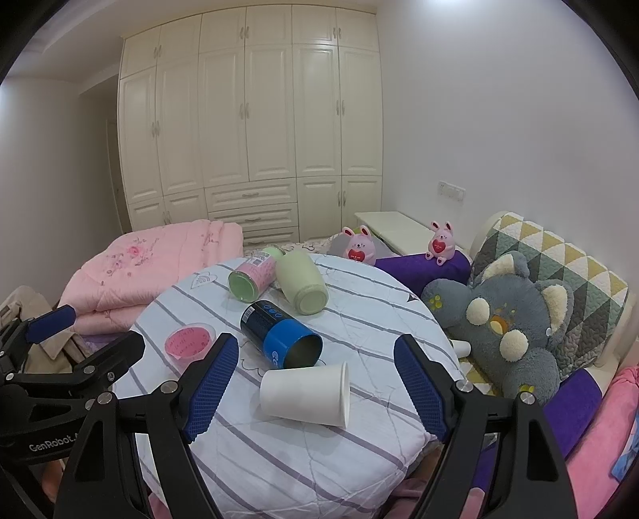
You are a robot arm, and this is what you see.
how far between the pink-green cup @ x=251, y=277 and pixel x=329, y=428
Answer in mm. Roughly is fine. Number only.
281
How far is the pink-green cup @ x=251, y=277 from me, looking through this camera? Answer in mm. Roughly is fine. Number only.
421
Compute the depth of the grey plush toy @ x=507, y=323 in camera coordinates. Answer in mm. Roughly is fine. Number only.
550
Can you see whether the pink plastic cup @ x=189, y=345 or the white paper cup @ x=305, y=395 is farther from the camera?
pink plastic cup
Find the real distance, not the image one, between the wardrobe @ x=248, y=132 and the grey plush toy @ x=507, y=323. Answer in mm. Roughly is fine. Number only.
2048
Work out whether pixel x=329, y=428 or the pale green cup @ x=302, y=283 is the more distant one.
pale green cup @ x=302, y=283
